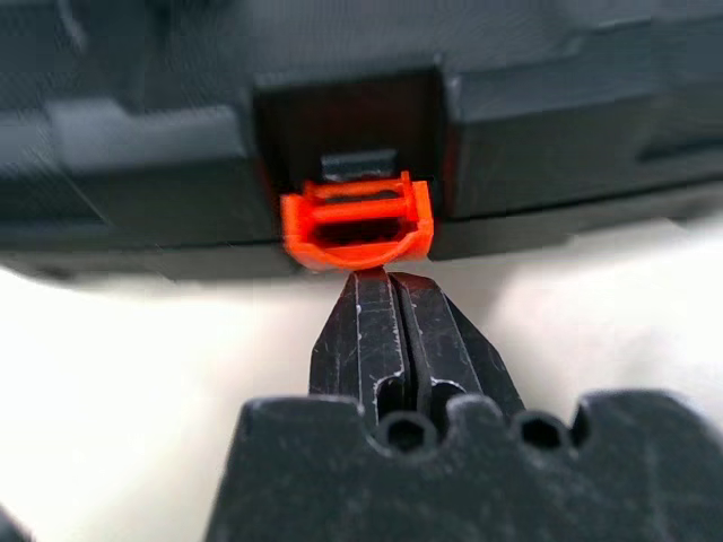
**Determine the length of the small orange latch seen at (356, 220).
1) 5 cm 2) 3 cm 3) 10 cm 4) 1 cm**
2

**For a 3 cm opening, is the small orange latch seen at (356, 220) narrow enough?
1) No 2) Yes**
2

